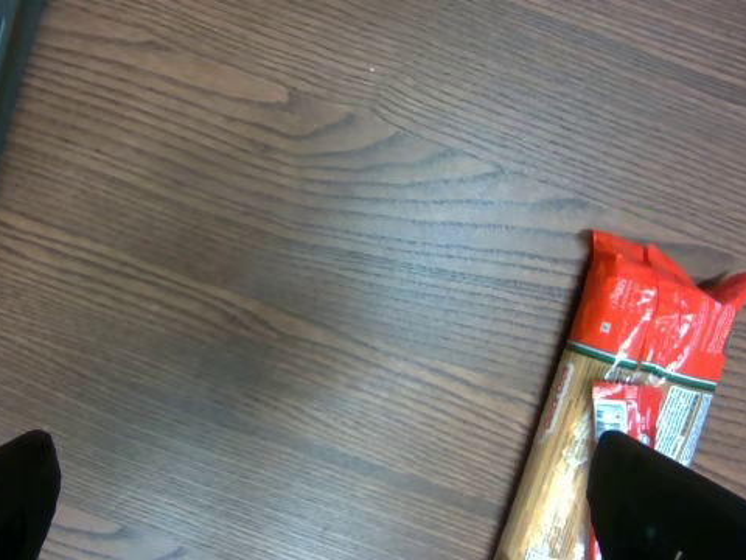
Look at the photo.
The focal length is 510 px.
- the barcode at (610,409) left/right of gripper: Right.
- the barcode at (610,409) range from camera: 26.9 centimeters.
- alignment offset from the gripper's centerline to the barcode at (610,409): 15.8 centimeters to the right, 10.8 centimeters down.
